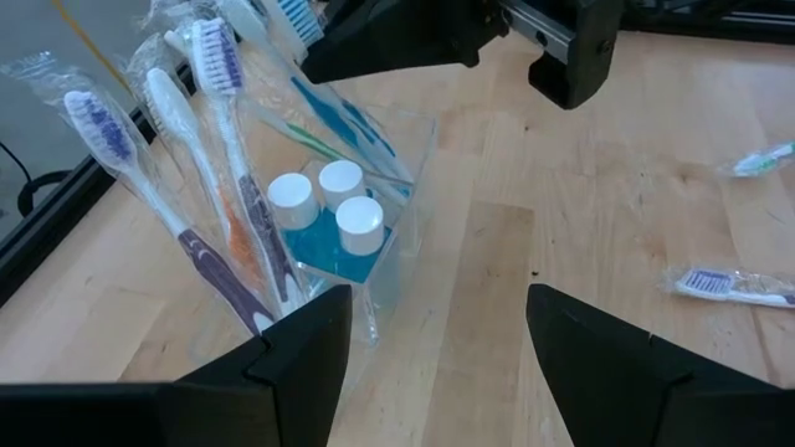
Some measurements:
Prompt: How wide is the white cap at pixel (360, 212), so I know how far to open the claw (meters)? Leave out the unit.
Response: 0.021

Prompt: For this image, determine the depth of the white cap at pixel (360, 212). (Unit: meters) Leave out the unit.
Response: 0.192

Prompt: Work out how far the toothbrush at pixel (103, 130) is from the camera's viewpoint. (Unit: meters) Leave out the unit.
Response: 0.146

